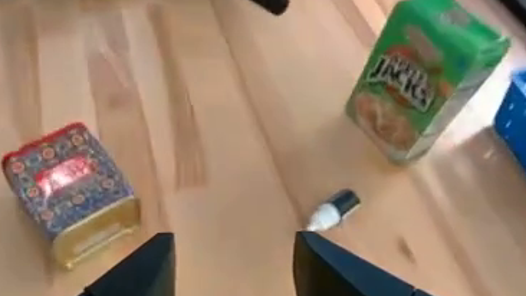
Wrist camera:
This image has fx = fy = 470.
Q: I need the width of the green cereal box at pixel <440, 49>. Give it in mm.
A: approximately 80 millimeters
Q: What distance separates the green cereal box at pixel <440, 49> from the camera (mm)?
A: approximately 325 millimeters
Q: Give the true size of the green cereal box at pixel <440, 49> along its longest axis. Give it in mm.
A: approximately 124 millimeters
